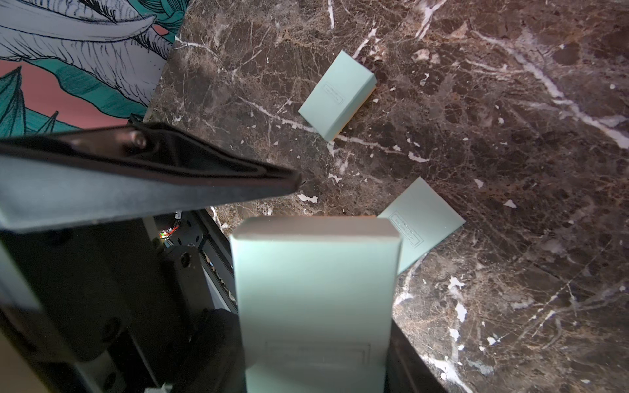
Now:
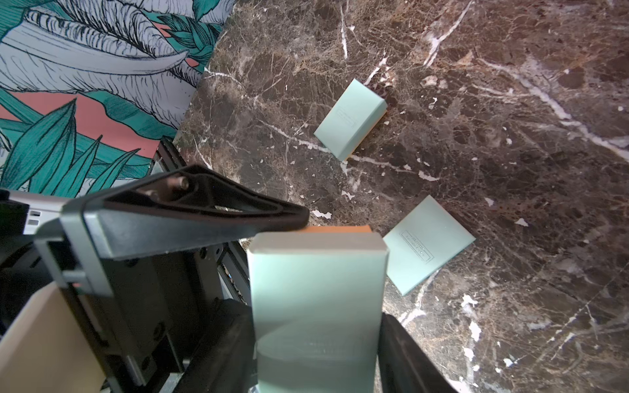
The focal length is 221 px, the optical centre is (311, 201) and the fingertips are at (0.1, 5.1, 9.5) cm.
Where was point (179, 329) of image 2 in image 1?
[150, 335]
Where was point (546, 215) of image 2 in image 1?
[534, 196]
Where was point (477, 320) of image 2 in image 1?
[463, 301]
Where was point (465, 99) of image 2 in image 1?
[457, 75]
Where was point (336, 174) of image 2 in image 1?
[322, 156]
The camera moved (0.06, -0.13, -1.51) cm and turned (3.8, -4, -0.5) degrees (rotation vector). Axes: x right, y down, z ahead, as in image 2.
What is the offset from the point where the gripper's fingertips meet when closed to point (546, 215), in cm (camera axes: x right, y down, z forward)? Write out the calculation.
Same point in image 1: (534, 196)
Lens distortion: small
Corrected for the turn = (534, 196) rotated by (-3.8, 4, 0.5) degrees = (568, 213)
Parallax in x = 568 - 546 = 22 px
Pixels from centre = 568 - 311 = 257 px
Depth = (focal length * move right - pixels from centre * move ahead) / parallax = (221 * 0.06 - 257 * (-1.51)) / 22 = (13.26 - (-388.07)) / 22 = 401.33 / 22 = 18.2 cm
Right of the camera ≈ 19.5 cm
Down from the camera ≈ 1.0 cm
Offset = (right, down, depth) - fingertips = (19.5, 1.0, 18.2) - (0.1, 5.1, 9.5) = (19.4, -4.1, 8.7) cm
Between the fingers? no
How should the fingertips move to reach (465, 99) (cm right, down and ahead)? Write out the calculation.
Same point in image 1: (457, 75)
Lens distortion: small
Corrected for the turn = (457, 75) rotated by (-3.8, 4, 0.5) degrees = (476, 89)
Parallax in x = 476 - 465 = 11 px
Pixels from centre = 476 - 311 = 165 px
Depth = (focal length * move right - pixels from centre * move ahead) / parallax = (221 * 0.06 - 165 * (-1.51)) / 11 = (13.26 - (-249.15)) / 11 = 262.41 / 11 = 23.9 cm
Right of the camera ≈ 16.8 cm
Down from the camera ≈ -10.4 cm
Offset = (right, down, depth) - fingertips = (16.8, -10.4, 23.9) - (0.1, 5.1, 9.5) = (16.7, -15.5, 14.4) cm
Between the fingers? no
